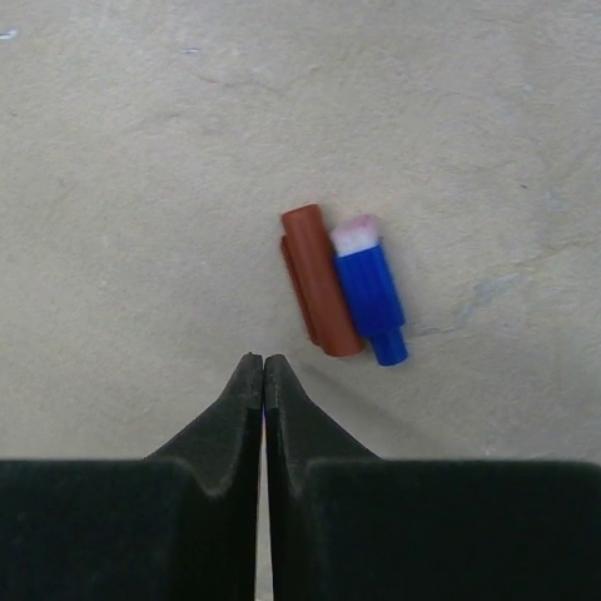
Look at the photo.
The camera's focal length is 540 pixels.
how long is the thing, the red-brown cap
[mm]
42

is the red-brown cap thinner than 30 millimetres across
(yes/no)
Yes.

